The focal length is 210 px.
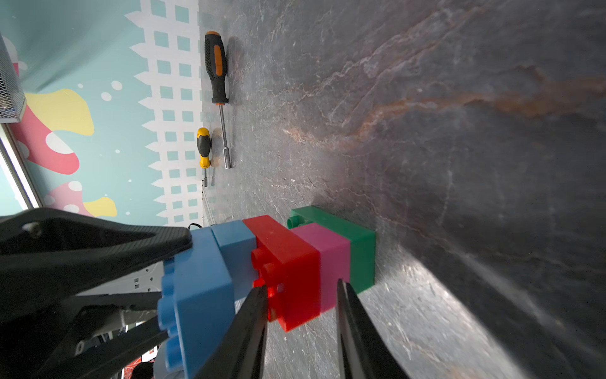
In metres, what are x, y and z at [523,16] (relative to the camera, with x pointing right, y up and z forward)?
(0.067, 0.046, 0.063)

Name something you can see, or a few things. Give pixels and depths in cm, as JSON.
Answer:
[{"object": "red brick", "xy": [289, 256], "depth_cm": 9.7}]

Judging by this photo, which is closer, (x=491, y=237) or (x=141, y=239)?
(x=491, y=237)

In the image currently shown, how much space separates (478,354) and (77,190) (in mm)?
865

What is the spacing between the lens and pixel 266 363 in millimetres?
314

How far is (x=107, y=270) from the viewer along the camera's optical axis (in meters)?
0.087

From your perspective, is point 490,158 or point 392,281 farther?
point 392,281

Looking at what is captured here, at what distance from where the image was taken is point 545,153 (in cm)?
6.2

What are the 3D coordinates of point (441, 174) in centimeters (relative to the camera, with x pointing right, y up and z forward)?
(5.8, 0.4, 8.7)

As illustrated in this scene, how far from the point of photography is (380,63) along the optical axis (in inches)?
4.13

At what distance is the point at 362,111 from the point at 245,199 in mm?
247

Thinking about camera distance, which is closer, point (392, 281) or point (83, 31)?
point (392, 281)

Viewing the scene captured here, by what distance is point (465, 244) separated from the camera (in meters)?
0.082

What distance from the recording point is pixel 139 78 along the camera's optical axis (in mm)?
544

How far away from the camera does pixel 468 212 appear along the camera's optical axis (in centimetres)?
8.0

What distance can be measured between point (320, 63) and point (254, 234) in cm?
11.2

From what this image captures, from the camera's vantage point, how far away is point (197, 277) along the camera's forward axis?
8.3 cm

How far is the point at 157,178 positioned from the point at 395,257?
770 mm
